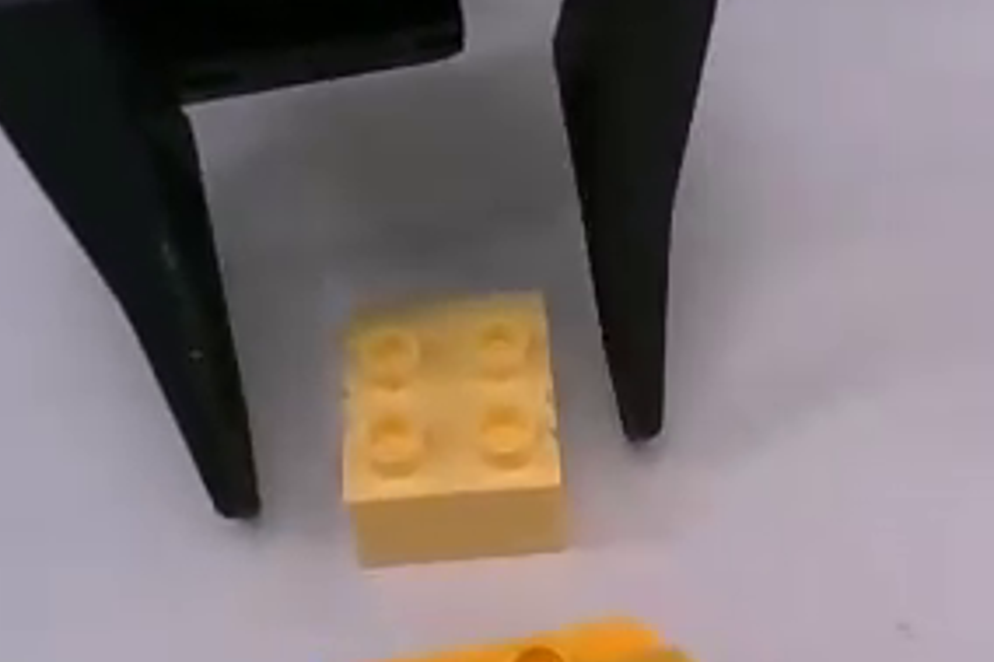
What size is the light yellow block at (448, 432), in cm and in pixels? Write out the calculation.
True span ~ 4.0 cm
Edge pixels: (435, 305), (462, 560)
Apparent span = sqrt((462 - 435)**2 + (560 - 305)**2) = 256 px
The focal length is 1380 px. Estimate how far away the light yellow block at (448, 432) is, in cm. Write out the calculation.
Depth = focal length * true span / apparent span = 1380 * 4.0 / 256 = 21.6 cm
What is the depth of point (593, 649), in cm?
18.1
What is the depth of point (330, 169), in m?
0.26
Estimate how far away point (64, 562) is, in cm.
21.4
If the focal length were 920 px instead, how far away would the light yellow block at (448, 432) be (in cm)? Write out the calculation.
Depth = focal length * true span / apparent span = 920 * 4.0 / 256 = 14.4 cm
